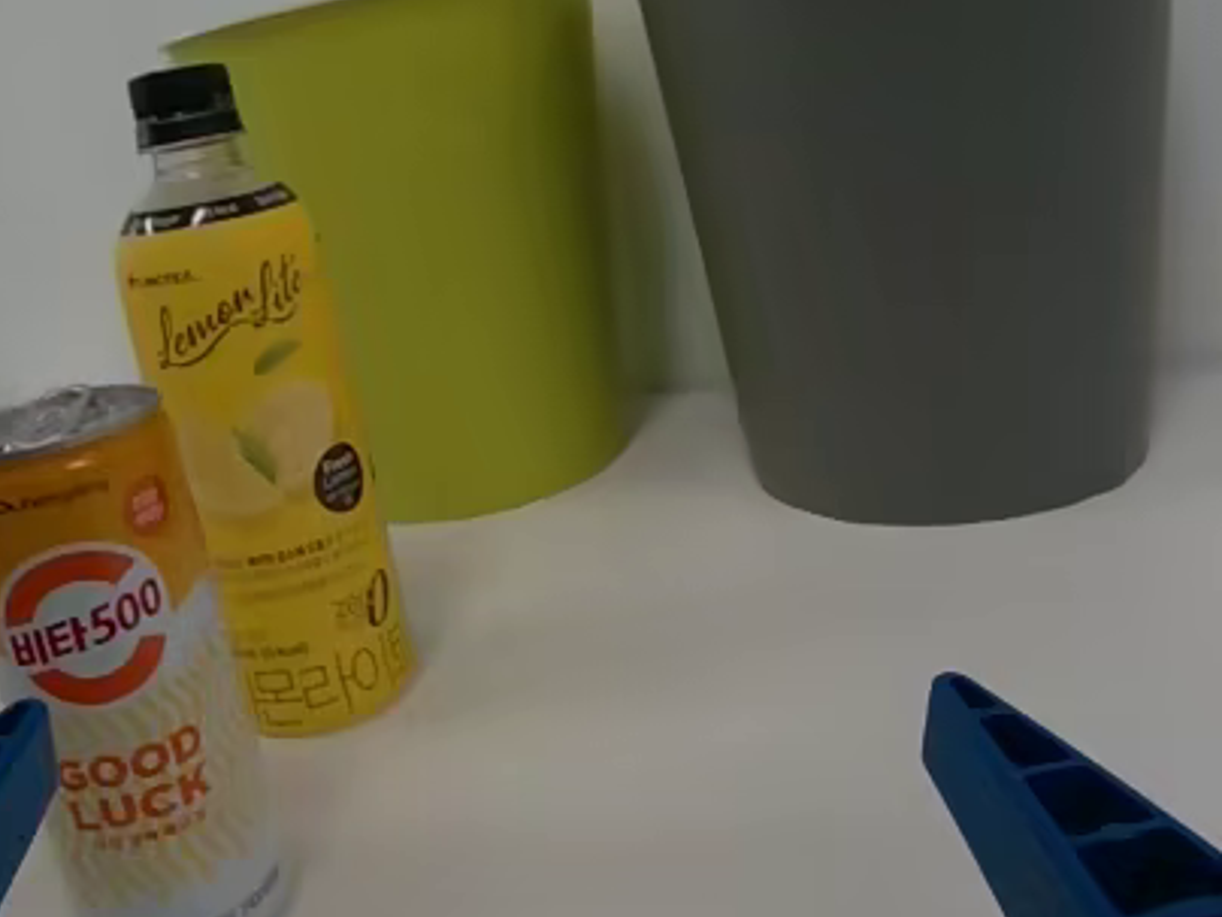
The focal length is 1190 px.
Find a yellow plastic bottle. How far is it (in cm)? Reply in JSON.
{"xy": [258, 419], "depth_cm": 34.5}
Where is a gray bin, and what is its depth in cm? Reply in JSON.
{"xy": [933, 195], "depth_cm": 39.5}
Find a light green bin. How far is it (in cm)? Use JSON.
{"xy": [449, 240], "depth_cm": 49.2}
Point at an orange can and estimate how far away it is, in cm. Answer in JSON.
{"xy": [125, 694], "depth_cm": 25.4}
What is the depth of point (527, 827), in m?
0.309
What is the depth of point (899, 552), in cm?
42.2
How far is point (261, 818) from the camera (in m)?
0.285
